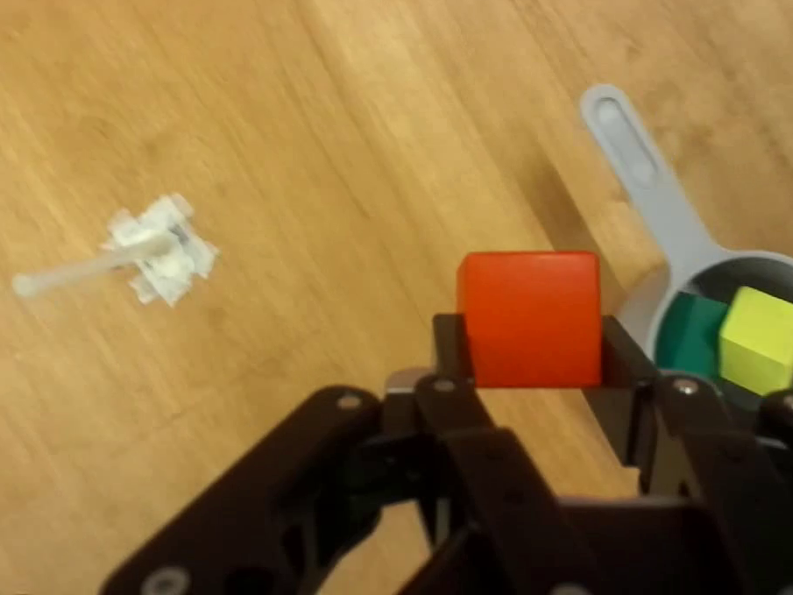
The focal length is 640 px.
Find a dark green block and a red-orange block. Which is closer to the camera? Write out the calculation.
Dark green block: pixel (691, 334), depth ≈ 28.4 cm
Red-orange block: pixel (533, 315), depth ≈ 15.1 cm
Comparison: 15.1 < 28.4
Answer: red-orange block
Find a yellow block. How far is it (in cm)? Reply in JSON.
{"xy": [765, 339], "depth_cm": 26.6}
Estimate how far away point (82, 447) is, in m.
0.311
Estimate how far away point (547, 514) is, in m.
0.083
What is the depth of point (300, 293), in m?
0.312
